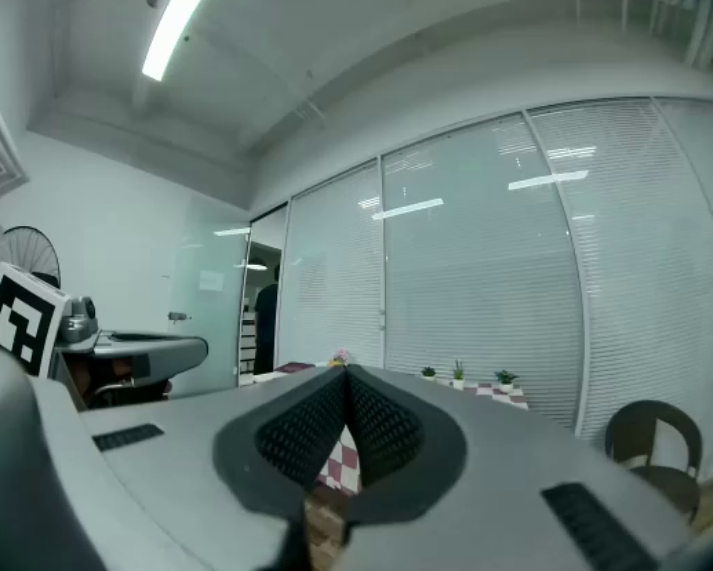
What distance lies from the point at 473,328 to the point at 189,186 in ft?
10.192

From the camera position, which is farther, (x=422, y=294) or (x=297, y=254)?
(x=297, y=254)

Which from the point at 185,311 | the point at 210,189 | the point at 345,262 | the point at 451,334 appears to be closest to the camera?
the point at 451,334

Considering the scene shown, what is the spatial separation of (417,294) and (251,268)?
7.399ft

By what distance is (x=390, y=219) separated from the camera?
1.369 metres

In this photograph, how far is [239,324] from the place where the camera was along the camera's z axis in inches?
94.47

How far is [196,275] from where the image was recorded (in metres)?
1.963

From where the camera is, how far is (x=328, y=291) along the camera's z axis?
160.4cm

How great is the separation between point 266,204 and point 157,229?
1.290 m

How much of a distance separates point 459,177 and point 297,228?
1.497 m

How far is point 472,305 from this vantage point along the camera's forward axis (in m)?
1.031

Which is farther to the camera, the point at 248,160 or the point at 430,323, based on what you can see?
the point at 248,160

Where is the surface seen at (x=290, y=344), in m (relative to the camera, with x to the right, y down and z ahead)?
(-0.582, 0.527, 1.777)

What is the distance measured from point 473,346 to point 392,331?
0.478 meters

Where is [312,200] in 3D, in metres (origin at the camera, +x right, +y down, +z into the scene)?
(-0.429, -0.824, 1.892)

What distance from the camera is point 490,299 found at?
98.1 centimetres

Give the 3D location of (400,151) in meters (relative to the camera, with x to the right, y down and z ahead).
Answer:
(0.344, -1.015, 1.377)

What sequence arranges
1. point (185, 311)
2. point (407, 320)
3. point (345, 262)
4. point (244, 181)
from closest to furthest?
point (407, 320) < point (345, 262) < point (185, 311) < point (244, 181)

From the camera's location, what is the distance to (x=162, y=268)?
1.651 metres

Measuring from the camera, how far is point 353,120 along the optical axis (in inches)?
66.34

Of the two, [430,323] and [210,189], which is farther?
[210,189]

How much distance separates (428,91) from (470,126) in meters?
0.576

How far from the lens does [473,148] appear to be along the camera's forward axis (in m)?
1.064
